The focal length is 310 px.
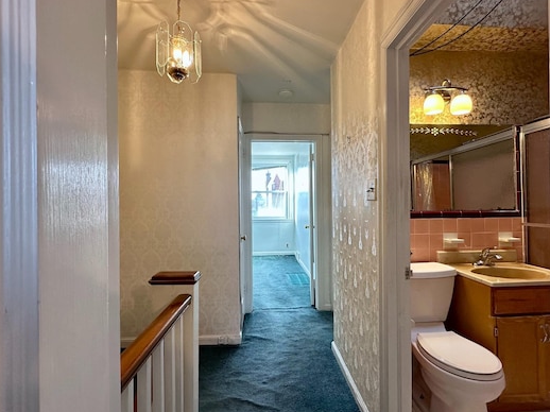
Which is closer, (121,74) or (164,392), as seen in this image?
(164,392)

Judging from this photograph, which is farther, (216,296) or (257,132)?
(257,132)

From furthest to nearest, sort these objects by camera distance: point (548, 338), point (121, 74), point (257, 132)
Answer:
point (257, 132) > point (121, 74) > point (548, 338)

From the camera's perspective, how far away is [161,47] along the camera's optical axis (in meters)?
1.80

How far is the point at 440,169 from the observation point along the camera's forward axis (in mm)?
2437

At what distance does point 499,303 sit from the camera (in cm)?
182

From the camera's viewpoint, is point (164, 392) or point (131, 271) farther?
point (131, 271)

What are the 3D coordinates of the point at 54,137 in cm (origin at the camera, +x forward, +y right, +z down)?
(35, -25, -8)

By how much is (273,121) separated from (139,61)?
150 centimetres

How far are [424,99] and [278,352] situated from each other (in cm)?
238

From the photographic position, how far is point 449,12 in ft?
6.44

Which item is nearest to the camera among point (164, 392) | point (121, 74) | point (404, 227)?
point (164, 392)

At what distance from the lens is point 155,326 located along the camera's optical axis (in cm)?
101

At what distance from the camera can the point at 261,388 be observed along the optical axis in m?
2.18

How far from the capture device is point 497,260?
7.39 ft

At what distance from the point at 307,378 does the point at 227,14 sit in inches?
100

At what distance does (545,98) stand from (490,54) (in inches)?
21.5

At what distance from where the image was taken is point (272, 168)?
8.05 m

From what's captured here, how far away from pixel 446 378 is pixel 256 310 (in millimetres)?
2474

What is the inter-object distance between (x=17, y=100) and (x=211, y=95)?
2.78 metres

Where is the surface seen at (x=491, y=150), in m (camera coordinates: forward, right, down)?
(2.44, 1.71, -0.44)

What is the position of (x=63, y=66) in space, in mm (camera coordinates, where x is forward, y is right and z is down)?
(368, -248, -164)

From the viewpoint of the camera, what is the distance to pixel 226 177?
2.93 metres
